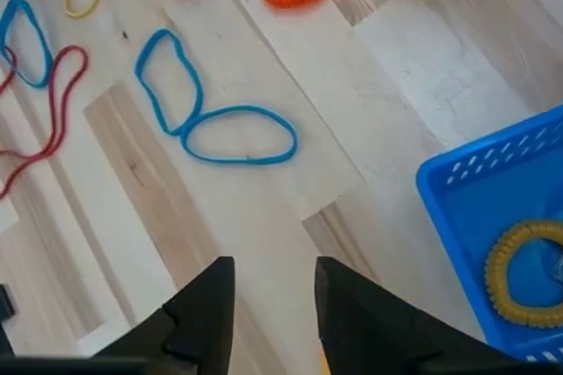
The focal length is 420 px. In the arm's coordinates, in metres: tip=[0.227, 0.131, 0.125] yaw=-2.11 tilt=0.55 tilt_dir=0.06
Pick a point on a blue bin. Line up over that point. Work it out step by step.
Blue bin: pixel (557, 168)
Spot straight below the gripper: (333, 253)
Error right in the image ≈ 0.110 m
Error up in the image ≈ 0.044 m
Image right, in the arm's axes = (cos(yaw), sin(yaw)) = (cos(-2.11), sin(-2.11)) = (-0.513, -0.858)
Image up, in the arm's axes = (-sin(yaw), cos(yaw)) = (0.858, -0.513)
Move = error right · image right + error up · image up = 0.110 · (-0.513, -0.858) + 0.044 · (0.858, -0.513) = (-0.019, -0.117) m
New position = tip + move = (0.227, 0.131) + (-0.019, -0.117) = (0.208, 0.014) m
Length of the move = √((-0.019)² + (-0.117)²) = 0.119 m
Lined up before the move (within 0.02 m)? 0.119 ≥ 0.02, so no
